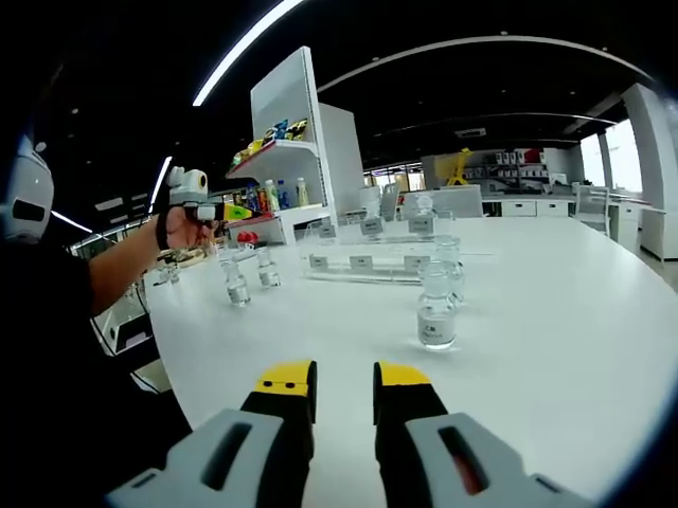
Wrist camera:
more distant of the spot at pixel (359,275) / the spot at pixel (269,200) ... The spot at pixel (269,200).
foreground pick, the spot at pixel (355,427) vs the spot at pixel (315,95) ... The spot at pixel (355,427).
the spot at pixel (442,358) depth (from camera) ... 19.4 centimetres.
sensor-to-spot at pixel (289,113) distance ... 123.4 centimetres.
